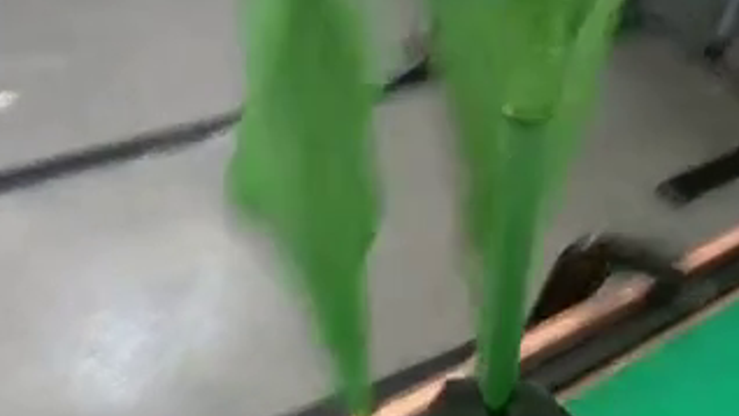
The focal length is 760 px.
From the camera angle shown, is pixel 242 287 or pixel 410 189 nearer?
pixel 242 287

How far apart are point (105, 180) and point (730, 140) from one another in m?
1.775

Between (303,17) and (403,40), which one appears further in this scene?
(403,40)

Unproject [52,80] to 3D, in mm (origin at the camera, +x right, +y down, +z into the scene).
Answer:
(-804, -319, 2004)

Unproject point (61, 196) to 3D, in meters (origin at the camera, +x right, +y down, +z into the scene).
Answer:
(-0.673, -0.021, 1.702)

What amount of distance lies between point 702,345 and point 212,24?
2123mm

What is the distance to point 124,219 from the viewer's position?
1.673m

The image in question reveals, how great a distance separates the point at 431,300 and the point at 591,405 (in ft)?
4.208

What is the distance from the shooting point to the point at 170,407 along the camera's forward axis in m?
1.345

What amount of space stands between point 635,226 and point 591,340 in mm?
1604

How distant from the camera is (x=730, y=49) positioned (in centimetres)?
266.3

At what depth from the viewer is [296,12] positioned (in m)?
0.102

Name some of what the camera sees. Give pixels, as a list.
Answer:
- tulip stem (493,303)

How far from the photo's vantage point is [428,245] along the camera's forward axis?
176.6 cm

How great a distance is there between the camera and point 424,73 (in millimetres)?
2320

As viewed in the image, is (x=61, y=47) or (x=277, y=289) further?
(x=61, y=47)

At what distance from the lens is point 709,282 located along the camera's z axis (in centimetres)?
41.8

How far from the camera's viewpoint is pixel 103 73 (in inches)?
81.20
